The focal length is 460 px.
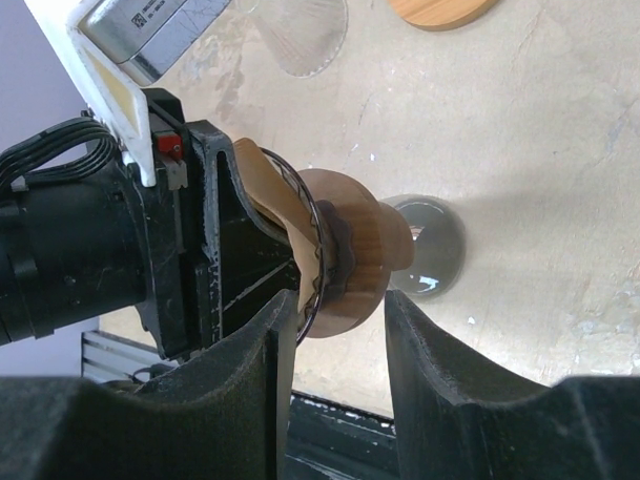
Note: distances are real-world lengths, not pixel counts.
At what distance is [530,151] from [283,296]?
26.5 centimetres

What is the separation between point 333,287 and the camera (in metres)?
0.233

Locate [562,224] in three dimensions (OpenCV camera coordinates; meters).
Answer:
(0.171, -0.011, 0.313)

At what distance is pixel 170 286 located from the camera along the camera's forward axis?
0.174 m

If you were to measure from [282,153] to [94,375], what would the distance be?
489mm

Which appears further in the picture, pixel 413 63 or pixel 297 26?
pixel 297 26

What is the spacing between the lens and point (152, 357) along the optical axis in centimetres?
61.9

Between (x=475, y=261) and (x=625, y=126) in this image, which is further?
(x=475, y=261)

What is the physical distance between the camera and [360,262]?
0.241 metres

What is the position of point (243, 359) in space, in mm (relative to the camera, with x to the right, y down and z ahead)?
(-15, 23, 88)

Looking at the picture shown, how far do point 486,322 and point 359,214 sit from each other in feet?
0.547

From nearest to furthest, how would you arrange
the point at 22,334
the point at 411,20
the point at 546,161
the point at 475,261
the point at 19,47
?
the point at 22,334 < the point at 546,161 < the point at 475,261 < the point at 411,20 < the point at 19,47

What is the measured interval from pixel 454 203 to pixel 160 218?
26.0 cm

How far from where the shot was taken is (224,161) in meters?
0.168

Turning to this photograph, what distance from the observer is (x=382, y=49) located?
40.4cm

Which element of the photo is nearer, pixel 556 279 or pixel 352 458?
pixel 556 279

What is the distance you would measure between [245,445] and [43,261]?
0.118 m

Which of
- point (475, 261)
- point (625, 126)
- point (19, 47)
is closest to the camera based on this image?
point (625, 126)

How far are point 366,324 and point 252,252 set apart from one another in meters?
0.238

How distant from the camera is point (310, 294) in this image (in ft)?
0.651

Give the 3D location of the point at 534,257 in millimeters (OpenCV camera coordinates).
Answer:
(157, 13, 324)

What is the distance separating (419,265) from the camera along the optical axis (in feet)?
1.241

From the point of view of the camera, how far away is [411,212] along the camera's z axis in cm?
38.4
